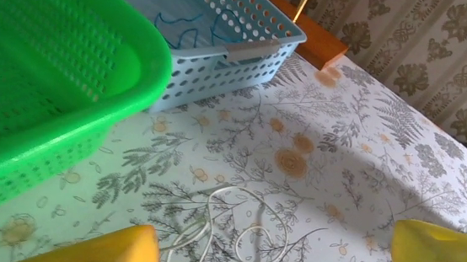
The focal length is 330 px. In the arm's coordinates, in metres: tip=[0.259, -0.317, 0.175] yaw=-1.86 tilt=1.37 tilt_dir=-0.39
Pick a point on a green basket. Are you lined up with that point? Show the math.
Green basket: pixel (83, 61)
Going straight down, the gripper lands: below the image
Error right in the image ~ -0.123 m
Error up in the image ~ 0.191 m
Image right, in the arm's axes = (cos(yaw), sin(yaw)) = (cos(-1.86), sin(-1.86)) = (-0.285, -0.958)
Image up, in the arm's axes = (-sin(yaw), cos(yaw)) = (0.958, -0.285)
Move = error right * image right + error up * image up = -0.123 * (-0.285, -0.958) + 0.191 * (0.958, -0.285) = (0.218, 0.063) m
New position = tip + move = (0.259, -0.317) + (0.218, 0.063) = (0.477, -0.254) m
Length of the move = sqrt(0.218**2 + 0.063**2) = 0.227 m
Lined up (within 0.02 m)? 0.227 >= 0.02, so no
